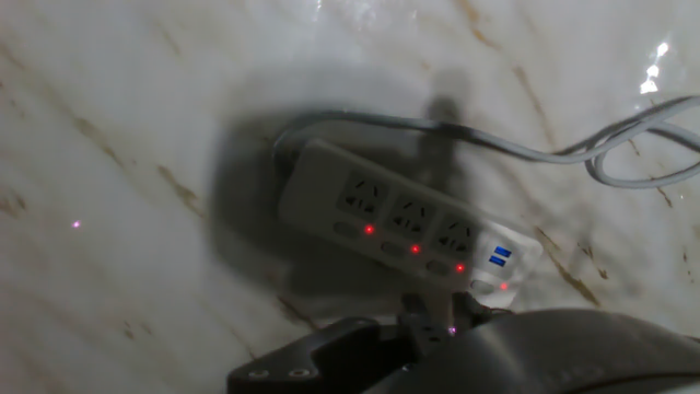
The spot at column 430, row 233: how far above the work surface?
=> 3.2 centimetres
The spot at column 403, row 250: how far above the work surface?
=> 3.1 centimetres
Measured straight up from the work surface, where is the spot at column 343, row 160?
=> 2.9 centimetres
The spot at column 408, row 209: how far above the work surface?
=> 3.2 centimetres
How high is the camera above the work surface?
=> 40.2 centimetres
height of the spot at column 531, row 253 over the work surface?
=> 3.0 centimetres
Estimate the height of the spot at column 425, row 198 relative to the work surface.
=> 3.0 centimetres
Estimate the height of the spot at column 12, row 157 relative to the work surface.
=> 0.0 centimetres
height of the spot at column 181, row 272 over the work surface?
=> 0.0 centimetres
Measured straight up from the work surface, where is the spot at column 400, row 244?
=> 3.1 centimetres
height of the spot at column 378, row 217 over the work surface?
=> 3.1 centimetres
